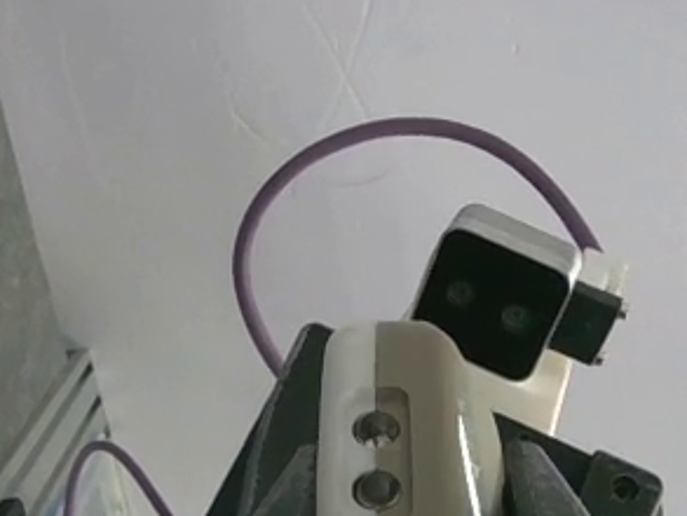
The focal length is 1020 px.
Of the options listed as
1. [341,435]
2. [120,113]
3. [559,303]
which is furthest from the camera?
[120,113]

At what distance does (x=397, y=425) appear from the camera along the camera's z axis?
0.11 metres

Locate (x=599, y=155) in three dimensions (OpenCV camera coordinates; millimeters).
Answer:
(198, -78, 773)

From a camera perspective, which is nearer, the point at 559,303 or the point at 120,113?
the point at 559,303

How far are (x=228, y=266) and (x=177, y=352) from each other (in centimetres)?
8.6

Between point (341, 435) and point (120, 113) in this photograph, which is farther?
point (120, 113)

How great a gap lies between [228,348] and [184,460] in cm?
11.2

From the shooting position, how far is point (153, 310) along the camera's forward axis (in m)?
0.82

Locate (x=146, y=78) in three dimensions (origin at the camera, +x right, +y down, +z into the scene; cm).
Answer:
(-14.1, -12.9, 76.3)

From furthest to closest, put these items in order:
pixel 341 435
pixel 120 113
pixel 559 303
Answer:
pixel 120 113, pixel 559 303, pixel 341 435

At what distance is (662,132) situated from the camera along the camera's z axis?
30.10 inches

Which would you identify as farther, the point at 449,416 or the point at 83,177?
the point at 83,177

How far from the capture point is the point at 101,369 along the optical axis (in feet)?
2.73

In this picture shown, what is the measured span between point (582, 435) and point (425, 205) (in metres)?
0.24

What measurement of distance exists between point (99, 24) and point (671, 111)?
424 millimetres

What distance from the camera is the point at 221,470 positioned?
86.6 centimetres

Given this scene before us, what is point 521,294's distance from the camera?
300mm

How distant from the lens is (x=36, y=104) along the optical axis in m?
0.77

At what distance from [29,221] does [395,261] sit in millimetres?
272

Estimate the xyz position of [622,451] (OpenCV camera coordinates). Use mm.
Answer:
(242, 167, 849)

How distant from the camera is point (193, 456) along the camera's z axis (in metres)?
0.86

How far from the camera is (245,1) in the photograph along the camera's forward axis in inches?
29.40

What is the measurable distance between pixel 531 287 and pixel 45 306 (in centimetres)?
54.0
